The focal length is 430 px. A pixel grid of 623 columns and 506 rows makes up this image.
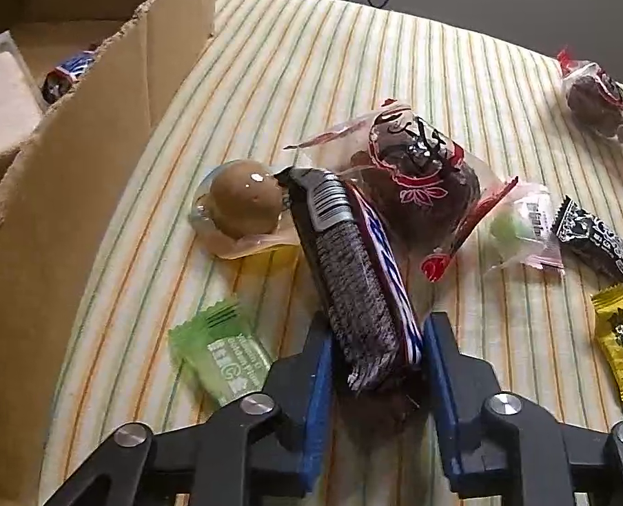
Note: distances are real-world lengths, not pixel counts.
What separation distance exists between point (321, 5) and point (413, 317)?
217 mm

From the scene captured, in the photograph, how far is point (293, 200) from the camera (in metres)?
0.125

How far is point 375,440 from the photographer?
11.1 centimetres

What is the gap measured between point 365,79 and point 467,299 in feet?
0.406

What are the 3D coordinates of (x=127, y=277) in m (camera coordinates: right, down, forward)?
(-0.062, 0.009, 0.134)

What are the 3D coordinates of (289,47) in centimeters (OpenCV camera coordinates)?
(-1.5, -11.2, 21.3)

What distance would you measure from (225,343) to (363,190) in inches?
2.51

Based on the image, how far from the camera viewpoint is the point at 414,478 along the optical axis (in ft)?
0.346

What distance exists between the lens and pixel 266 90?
19.1cm

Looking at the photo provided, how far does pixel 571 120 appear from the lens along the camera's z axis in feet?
0.671

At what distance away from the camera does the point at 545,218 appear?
0.157 m

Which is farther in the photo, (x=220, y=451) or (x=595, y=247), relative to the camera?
(x=595, y=247)

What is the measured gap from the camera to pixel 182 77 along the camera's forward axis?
0.183m

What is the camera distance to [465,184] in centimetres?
12.9

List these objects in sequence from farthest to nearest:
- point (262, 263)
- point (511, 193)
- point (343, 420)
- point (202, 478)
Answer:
point (511, 193) > point (262, 263) > point (343, 420) > point (202, 478)

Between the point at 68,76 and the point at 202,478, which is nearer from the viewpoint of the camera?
the point at 202,478

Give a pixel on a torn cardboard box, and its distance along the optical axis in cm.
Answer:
(45, 171), 8.7 cm

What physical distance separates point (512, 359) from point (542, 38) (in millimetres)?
568
